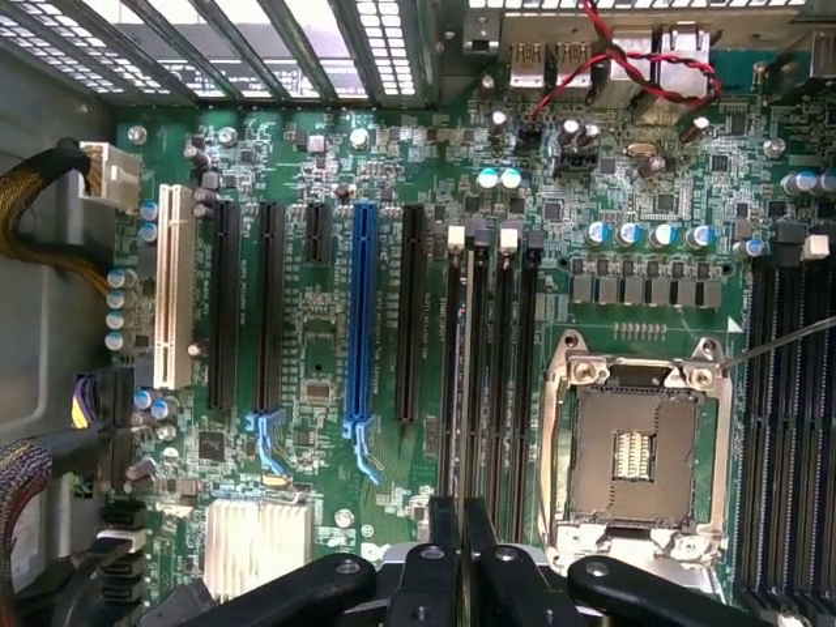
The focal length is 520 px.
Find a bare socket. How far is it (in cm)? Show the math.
Pixel: (635, 451)
Endpoints: (628, 524), (637, 393)
Apparent span = √((637 - 628)² + (524 - 393)²) = 131 px
True span ≈ 5.6 cm
Depth = focal length · true span / apparent span = 520 · 5.6 / 131 = 22.2 cm
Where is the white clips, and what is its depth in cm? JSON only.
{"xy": [456, 237], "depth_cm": 20.2}
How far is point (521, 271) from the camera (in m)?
0.214
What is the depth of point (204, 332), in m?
0.228
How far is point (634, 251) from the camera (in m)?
0.214
